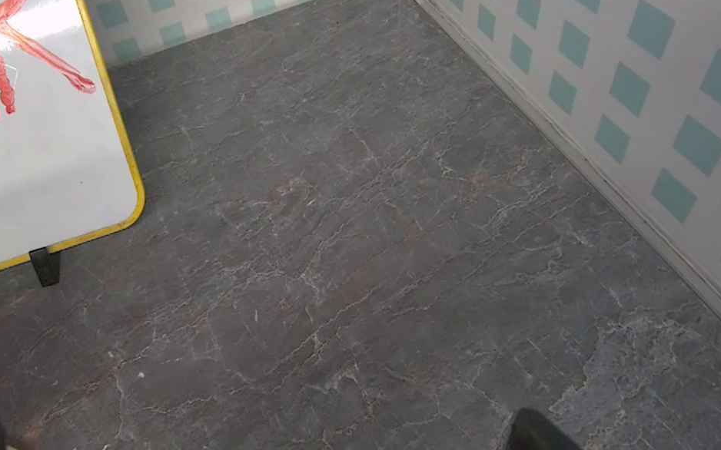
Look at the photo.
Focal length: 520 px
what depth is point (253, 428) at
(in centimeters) Depth: 32.8cm.
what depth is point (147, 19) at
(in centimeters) Depth: 57.2cm.
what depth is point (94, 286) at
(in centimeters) Depth: 38.7cm.
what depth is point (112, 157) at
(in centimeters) Depth: 38.0cm.
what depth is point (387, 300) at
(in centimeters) Depth: 37.8cm.
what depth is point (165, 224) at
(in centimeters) Depth: 42.0cm.
